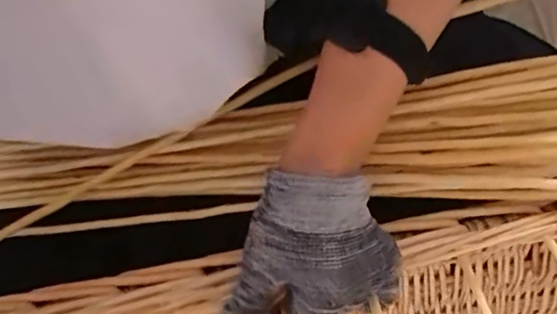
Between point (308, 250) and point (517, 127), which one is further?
point (517, 127)

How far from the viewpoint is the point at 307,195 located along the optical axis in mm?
284

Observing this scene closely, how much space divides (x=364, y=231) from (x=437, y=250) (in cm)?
7.5

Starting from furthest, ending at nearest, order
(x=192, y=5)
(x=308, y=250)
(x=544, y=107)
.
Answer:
(x=544, y=107) → (x=308, y=250) → (x=192, y=5)

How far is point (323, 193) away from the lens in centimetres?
28.5

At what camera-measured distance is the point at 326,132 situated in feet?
0.958

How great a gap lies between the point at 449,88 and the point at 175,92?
173mm

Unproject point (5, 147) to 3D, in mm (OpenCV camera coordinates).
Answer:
(-189, -5, 413)

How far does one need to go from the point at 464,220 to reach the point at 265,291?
0.159m

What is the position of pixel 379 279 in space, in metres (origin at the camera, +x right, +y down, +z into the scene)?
(0.061, 0.074, 0.301)

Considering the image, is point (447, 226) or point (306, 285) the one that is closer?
point (306, 285)

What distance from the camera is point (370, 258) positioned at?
297 millimetres

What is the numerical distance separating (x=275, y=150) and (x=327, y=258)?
112 mm

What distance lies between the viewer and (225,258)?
35.8 cm

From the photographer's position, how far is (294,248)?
0.282 meters

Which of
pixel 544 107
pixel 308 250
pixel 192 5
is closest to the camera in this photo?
pixel 192 5

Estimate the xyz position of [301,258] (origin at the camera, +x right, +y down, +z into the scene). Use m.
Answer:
(0.013, 0.056, 0.281)

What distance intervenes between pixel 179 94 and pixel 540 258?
30.3cm

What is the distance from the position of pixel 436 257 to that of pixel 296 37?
0.175m

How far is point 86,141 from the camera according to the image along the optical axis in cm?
30.6

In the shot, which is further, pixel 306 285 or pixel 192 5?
pixel 306 285

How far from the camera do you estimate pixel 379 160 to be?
342mm

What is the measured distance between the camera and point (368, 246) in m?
0.298
